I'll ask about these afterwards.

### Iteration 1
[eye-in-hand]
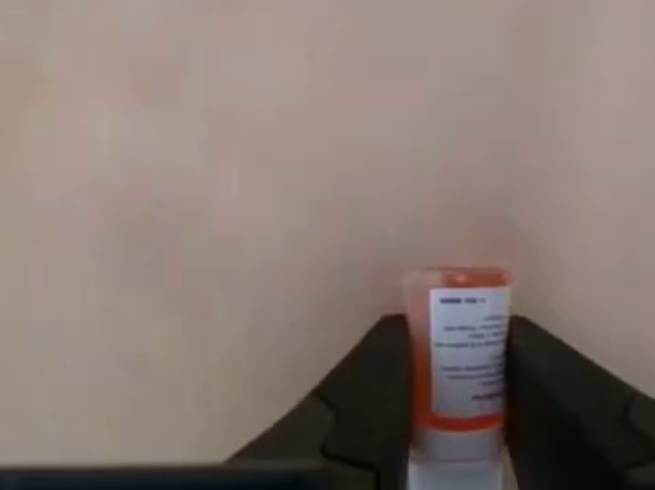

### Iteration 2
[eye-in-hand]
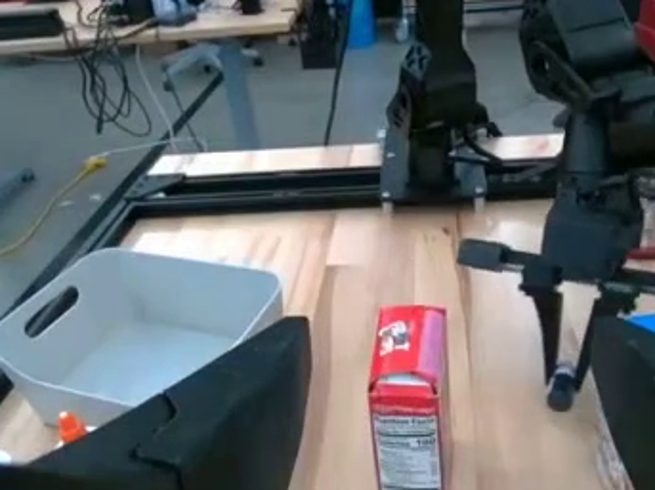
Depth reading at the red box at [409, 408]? It's roughly 326 millimetres from the lens.

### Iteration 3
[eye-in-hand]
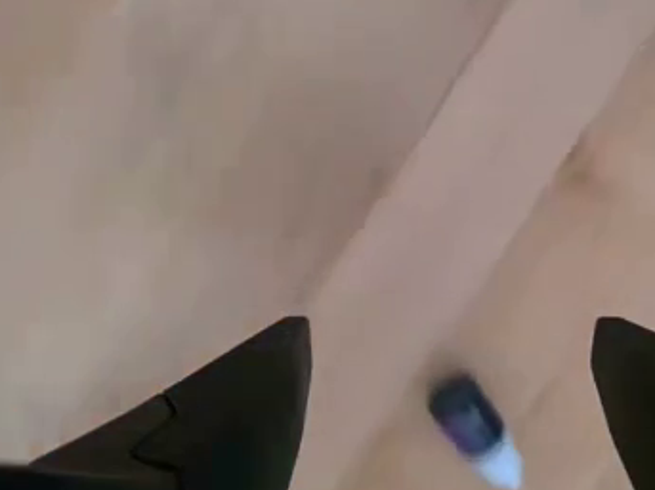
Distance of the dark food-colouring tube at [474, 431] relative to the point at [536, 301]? 50 millimetres or so.
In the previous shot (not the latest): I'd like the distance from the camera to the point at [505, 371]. It's about 485 millimetres away.
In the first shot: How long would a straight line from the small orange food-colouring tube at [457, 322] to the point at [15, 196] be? The distance is about 80 millimetres.

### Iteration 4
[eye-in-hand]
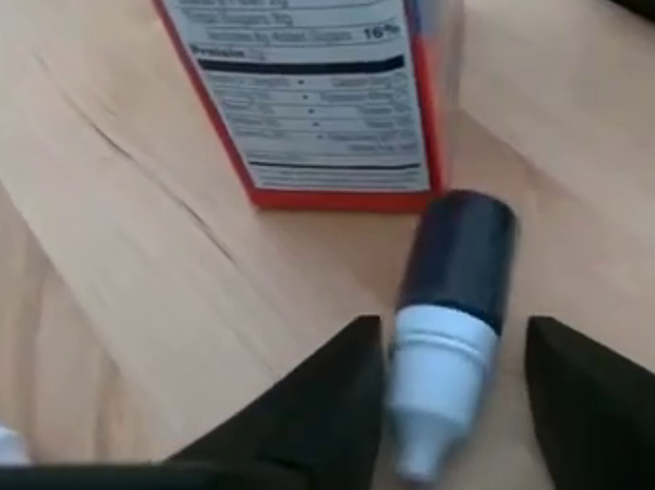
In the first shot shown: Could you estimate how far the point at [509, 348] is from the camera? Estimated at 92 millimetres.

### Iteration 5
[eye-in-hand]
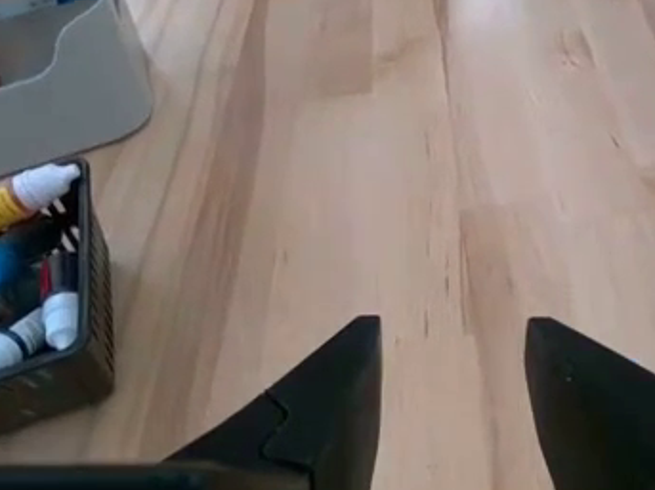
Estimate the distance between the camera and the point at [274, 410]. 72 millimetres.
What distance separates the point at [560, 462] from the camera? 86 millimetres from the camera.
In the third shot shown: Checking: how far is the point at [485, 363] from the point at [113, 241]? It's about 129 millimetres.
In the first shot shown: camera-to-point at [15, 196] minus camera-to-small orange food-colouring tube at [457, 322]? 25 millimetres behind.

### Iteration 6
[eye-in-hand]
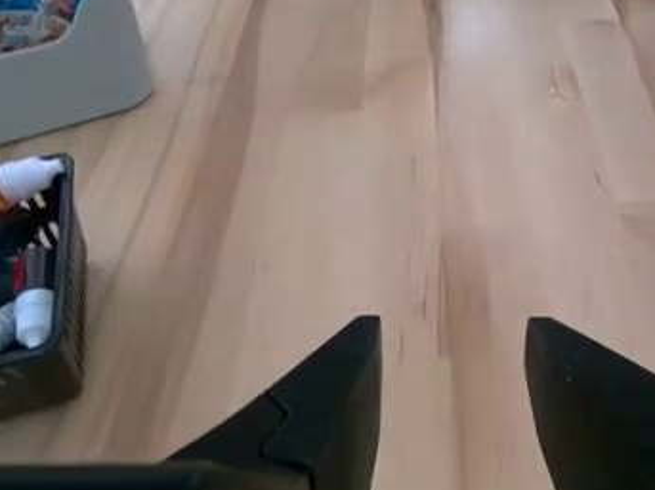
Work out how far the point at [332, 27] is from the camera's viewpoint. Estimated at 457 millimetres.
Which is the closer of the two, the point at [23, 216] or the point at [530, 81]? The point at [23, 216] is closer.
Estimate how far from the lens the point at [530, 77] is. 393 millimetres.
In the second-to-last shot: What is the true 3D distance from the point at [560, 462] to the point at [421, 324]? Estimated: 183 millimetres.
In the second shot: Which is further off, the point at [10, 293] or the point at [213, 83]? The farther one is the point at [213, 83].
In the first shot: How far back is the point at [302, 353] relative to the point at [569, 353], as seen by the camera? Just about 24 millimetres.
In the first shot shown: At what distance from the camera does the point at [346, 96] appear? Its depth is about 110 millimetres.
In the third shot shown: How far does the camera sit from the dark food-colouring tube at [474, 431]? Approximately 204 millimetres.
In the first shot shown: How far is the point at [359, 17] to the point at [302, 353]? About 60 millimetres.
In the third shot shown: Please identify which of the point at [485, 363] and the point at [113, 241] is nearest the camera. That's the point at [113, 241].
